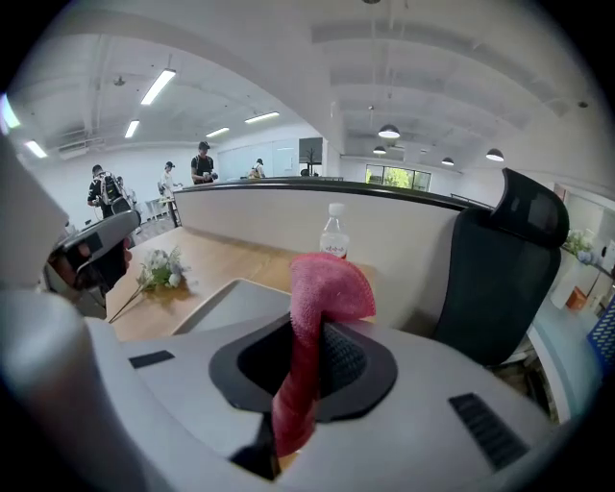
the point at 349,225 / the pink cloth at 326,284 distance (centimeters): 38.4
closer to viewer the pink cloth at 326,284 vs the point at 405,300: pink cloth at 326,284
Euclidean the point at 427,235–the point at 218,282 (centimeters): 65.1
the point at 329,159 / the point at 403,135 distance (centimeters): 319.5
depth at the point at 218,282 (centimeters): 39.2
the point at 438,190 z distance from camera (centimeters): 454.1
foreground pick, the point at 349,225 vs the point at 329,159: point at 349,225
the point at 403,135 depth (from camera) (centimeters): 424.5
